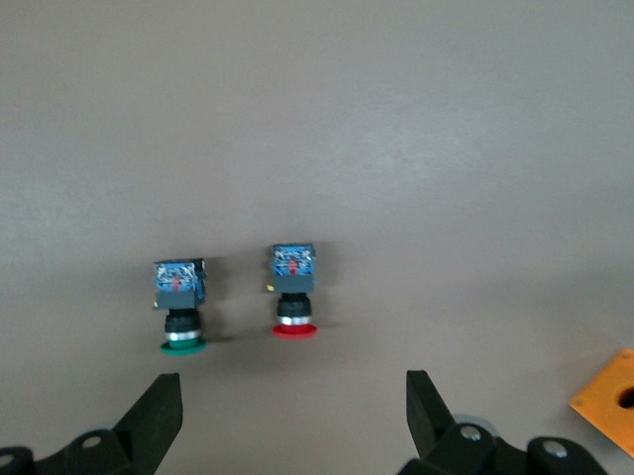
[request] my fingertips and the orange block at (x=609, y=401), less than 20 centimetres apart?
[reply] No
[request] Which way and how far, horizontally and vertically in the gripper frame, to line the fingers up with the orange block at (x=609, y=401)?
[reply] Right 253 millimetres, then down 92 millimetres
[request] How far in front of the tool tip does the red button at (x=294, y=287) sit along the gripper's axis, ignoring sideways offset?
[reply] 148 millimetres
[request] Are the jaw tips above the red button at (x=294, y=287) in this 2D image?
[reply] No
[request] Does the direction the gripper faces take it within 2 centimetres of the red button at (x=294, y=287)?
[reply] Yes
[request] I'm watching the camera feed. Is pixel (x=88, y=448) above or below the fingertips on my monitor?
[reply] Below
